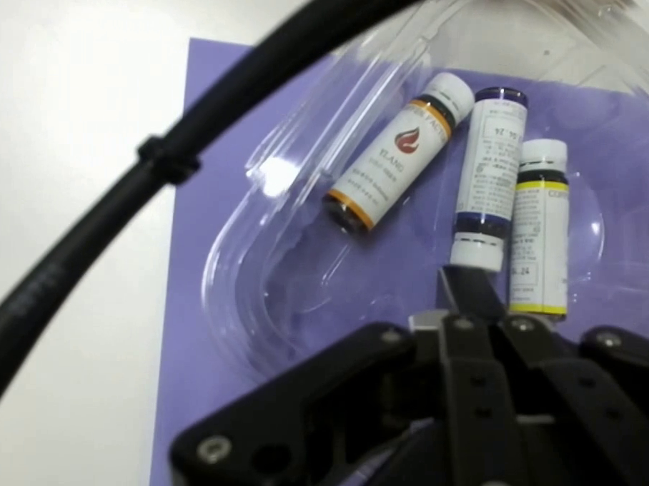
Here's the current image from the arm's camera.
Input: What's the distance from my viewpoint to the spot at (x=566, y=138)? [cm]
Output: 24.4 centimetres, roughly.
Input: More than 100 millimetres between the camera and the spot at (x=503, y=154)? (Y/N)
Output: Y
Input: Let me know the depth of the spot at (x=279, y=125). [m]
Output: Looks like 0.229 metres.
